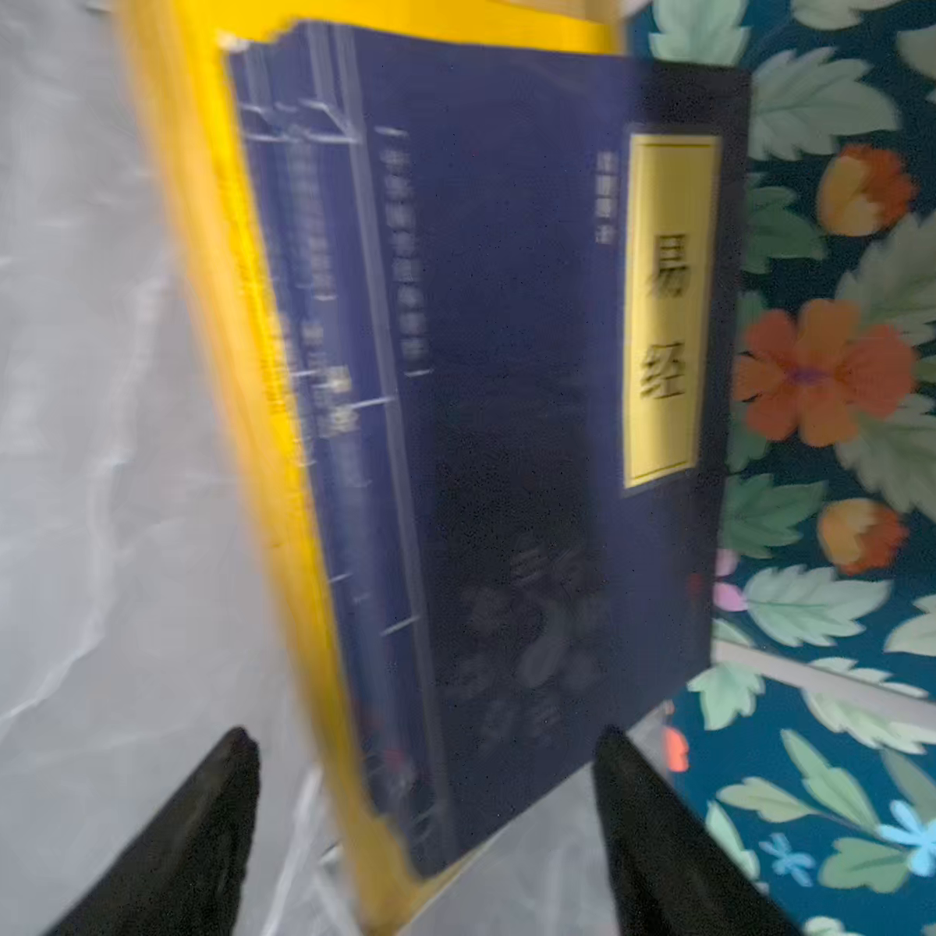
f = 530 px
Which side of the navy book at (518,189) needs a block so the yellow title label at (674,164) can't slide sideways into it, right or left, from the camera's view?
right
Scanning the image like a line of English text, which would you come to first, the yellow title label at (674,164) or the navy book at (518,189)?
the navy book
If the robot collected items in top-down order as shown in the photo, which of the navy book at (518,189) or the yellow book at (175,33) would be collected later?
the navy book
